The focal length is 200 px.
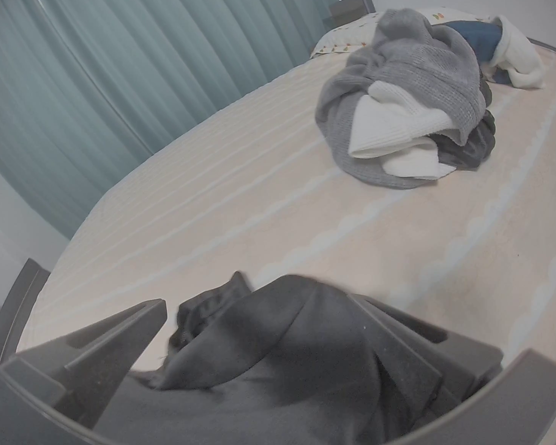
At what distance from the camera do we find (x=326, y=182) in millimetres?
226

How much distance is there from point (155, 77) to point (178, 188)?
3.618 ft

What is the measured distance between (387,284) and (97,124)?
175.0 cm

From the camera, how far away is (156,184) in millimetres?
521

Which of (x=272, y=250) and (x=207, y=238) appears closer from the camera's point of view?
(x=272, y=250)

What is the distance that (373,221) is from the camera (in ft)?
0.56

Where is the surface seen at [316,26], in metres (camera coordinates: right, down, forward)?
(0.309, -1.294, 0.945)

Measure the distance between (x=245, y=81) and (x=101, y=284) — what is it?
131.0 cm

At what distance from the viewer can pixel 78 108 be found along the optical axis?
81.7 cm

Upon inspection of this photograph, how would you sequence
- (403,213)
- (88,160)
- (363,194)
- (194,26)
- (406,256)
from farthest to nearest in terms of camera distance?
(88,160) → (194,26) → (363,194) → (403,213) → (406,256)

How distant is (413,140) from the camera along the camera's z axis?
144mm

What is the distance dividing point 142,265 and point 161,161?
23.68 inches

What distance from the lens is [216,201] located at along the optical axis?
0.30m

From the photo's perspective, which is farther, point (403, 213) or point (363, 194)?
point (363, 194)

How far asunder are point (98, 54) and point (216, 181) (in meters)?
1.43

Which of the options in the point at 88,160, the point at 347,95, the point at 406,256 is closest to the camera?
the point at 406,256

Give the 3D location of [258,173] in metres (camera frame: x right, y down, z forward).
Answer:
(-0.029, -0.077, 0.301)

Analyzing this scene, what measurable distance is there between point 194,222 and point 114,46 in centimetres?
143.6

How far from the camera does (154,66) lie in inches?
33.37

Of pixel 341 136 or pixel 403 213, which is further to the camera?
pixel 341 136

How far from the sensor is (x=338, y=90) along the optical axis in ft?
0.72

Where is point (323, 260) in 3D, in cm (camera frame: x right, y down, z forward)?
(3.9, 3.3, 16.9)

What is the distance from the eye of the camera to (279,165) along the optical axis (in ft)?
0.95
